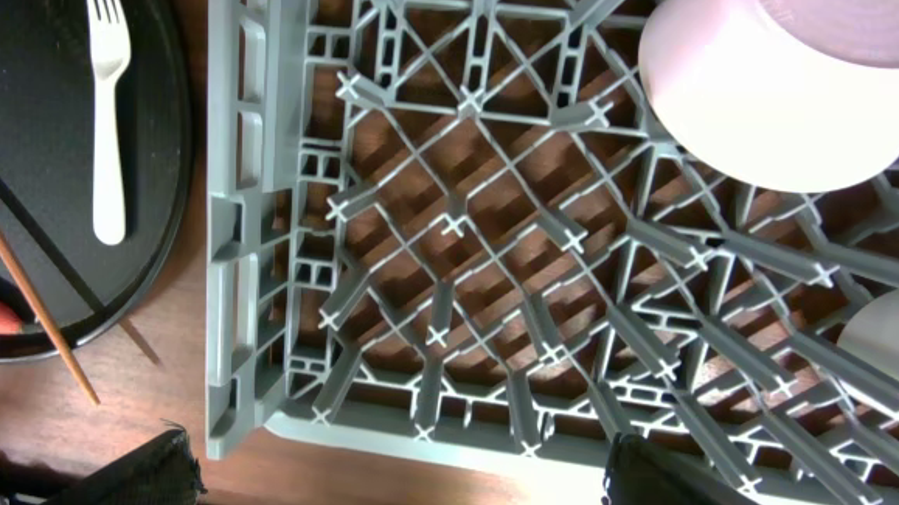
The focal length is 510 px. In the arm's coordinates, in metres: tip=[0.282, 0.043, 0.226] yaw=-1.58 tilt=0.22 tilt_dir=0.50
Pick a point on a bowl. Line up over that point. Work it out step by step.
Bowl: at (780, 73)
Spot straight below the gripper: (444, 243)
Offset right in the image ~ 0.121 m
Offset up in the image ~ 0.084 m
Image right, in the arm's axes = (cos(yaw), sin(yaw)) = (cos(-1.58), sin(-1.58)) = (-0.009, -1.000)
Image up, in the arm's axes = (-sin(yaw), cos(yaw)) = (1.000, -0.009)
Move = offset right * image right + offset up * image up = 0.121 * (-0.009, -1.000) + 0.084 * (1.000, -0.009) = (0.083, -0.122) m
Goal = tip + move = (0.282, 0.043) + (0.083, -0.122) = (0.365, -0.079) m
Distance to move = sqrt(0.083**2 + (-0.122)**2) = 0.148 m
Lined up before moving (within 0.02 m)? 0.148 >= 0.02, so no
